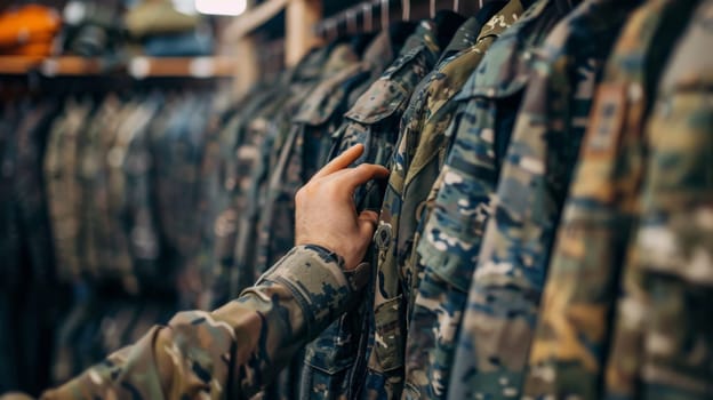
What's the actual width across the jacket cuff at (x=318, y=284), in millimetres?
112 millimetres
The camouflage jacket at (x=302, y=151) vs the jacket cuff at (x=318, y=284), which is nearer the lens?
the jacket cuff
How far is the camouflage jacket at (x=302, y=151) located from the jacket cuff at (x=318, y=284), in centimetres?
34.4 centimetres
